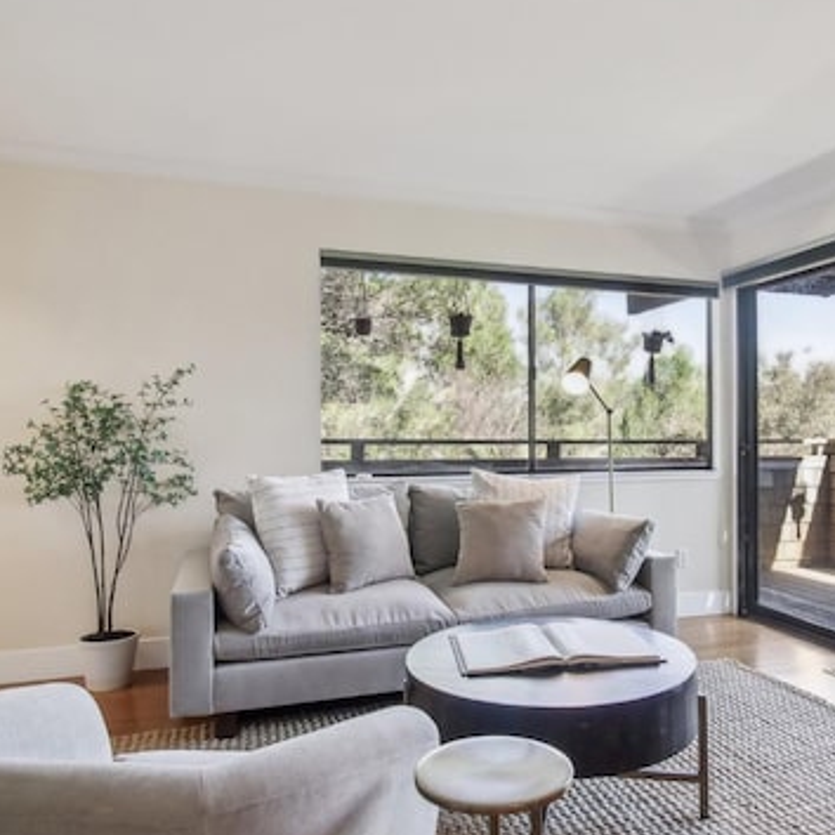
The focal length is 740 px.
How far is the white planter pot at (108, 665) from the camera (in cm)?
328.5
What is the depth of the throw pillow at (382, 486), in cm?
366.4
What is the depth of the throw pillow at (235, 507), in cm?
337.7
